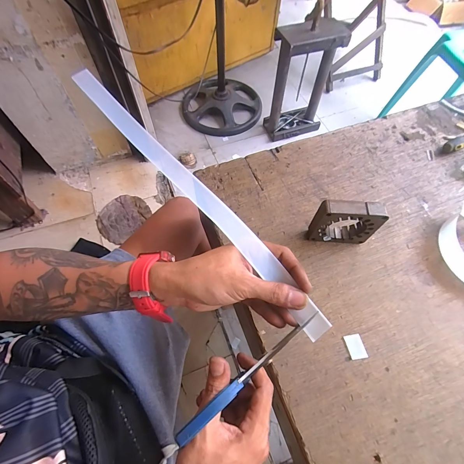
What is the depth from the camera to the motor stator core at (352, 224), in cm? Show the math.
Opposite edges: (312, 219), (386, 222)
Actual span parallel to the image plane ≈ 9.3 cm
Span in the image = √((386 - 312)² + (222 - 219)²) = 74 px
Focal length ≈ 270 px
Depth = focal length × actual span / span in the image = 270 × 9.3 / 74 = 33.9 cm
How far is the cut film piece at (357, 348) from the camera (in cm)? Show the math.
Opposite edges: (350, 334), (360, 359)
Actual span parallel to the image plane ≈ 3.0 cm
Span in the image = √((360 - 350)² + (359 - 334)²) = 27 px
Depth = focal length × actual span / span in the image = 270 × 3.0 / 27 = 30.0 cm
